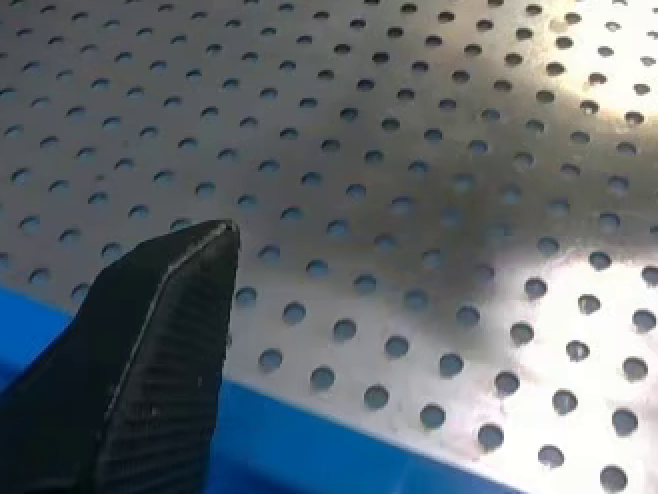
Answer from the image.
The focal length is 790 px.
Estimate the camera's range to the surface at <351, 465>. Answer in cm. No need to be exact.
13cm.
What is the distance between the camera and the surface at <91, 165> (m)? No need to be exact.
0.26m.
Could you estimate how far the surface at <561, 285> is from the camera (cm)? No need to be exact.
22cm.
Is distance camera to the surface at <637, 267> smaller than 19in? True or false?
True.
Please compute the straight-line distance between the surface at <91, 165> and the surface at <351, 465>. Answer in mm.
164mm.
